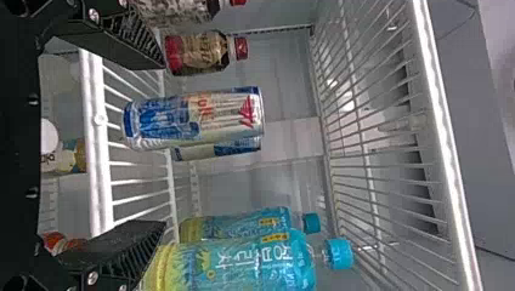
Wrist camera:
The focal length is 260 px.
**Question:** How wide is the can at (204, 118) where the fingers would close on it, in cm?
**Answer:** 4.9 cm

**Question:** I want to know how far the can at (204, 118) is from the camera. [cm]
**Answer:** 24.6 cm

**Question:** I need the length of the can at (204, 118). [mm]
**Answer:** 131 mm

